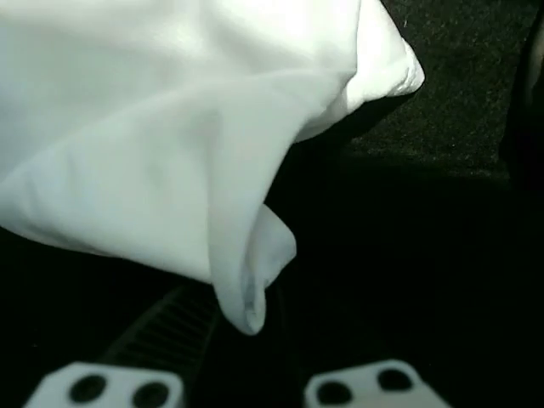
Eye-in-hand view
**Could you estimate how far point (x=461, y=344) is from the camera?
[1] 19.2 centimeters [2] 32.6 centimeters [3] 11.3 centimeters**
1

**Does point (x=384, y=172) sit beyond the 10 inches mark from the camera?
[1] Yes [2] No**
2

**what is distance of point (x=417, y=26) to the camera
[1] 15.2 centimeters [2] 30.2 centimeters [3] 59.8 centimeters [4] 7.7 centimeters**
1

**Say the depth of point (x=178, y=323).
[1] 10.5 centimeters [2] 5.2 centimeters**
1

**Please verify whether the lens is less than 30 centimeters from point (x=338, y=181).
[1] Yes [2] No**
1

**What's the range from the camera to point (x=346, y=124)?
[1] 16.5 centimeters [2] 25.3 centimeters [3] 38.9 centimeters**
1

